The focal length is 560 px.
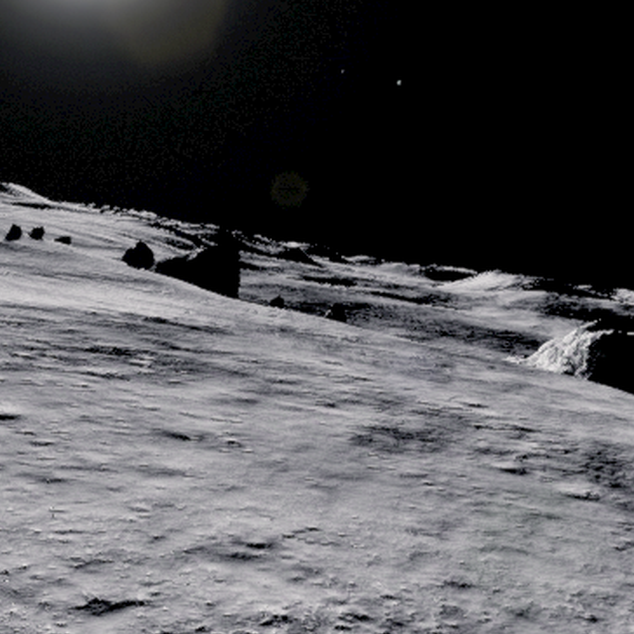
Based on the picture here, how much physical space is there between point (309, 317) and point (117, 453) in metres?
34.4

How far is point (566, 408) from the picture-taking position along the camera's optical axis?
2916cm

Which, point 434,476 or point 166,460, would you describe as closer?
point 166,460

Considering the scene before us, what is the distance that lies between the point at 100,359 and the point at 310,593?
15.1 m

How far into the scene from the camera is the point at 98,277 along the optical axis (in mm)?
47719

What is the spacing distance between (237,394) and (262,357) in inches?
292

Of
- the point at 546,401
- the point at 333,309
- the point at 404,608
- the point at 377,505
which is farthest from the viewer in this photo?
the point at 333,309

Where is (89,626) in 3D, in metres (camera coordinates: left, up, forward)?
(2.87, -3.91, 7.64)

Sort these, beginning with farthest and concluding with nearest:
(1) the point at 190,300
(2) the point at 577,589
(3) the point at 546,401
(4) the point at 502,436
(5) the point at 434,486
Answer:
(1) the point at 190,300 → (3) the point at 546,401 → (4) the point at 502,436 → (5) the point at 434,486 → (2) the point at 577,589

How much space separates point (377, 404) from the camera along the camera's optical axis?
22953mm

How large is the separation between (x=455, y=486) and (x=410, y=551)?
4.58m

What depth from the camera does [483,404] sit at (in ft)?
87.2

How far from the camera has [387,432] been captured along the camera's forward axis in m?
19.3

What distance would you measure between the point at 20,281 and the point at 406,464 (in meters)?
31.3

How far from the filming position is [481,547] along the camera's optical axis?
11957mm

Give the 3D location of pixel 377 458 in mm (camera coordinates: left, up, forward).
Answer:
(-1790, -4070, 16502)

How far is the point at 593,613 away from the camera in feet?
33.2

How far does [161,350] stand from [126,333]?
10.9ft

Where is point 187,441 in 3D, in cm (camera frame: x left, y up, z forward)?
(333, -320, 1505)

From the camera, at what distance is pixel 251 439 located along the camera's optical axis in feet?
52.9

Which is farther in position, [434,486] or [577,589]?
[434,486]

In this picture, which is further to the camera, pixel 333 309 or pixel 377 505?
pixel 333 309

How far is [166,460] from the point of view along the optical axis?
44.4 ft
